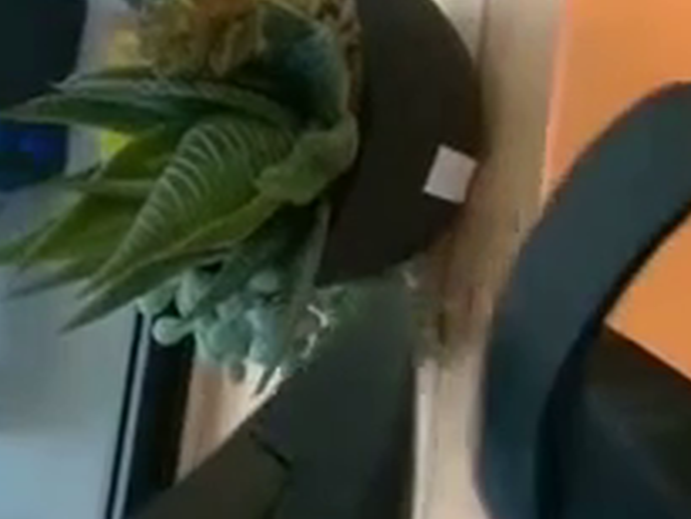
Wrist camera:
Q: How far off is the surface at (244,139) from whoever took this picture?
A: 23.5 centimeters.
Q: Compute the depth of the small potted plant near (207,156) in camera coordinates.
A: 23.0 centimeters.
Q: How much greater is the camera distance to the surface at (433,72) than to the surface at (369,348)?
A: 17.6 centimeters.
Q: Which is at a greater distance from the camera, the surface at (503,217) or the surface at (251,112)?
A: The surface at (503,217).
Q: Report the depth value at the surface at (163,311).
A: 30.5 centimeters.
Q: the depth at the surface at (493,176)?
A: 29.3 centimeters.
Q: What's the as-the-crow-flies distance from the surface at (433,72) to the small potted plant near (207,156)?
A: 6.8 centimeters.
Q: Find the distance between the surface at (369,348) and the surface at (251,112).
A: 15.5 centimeters.
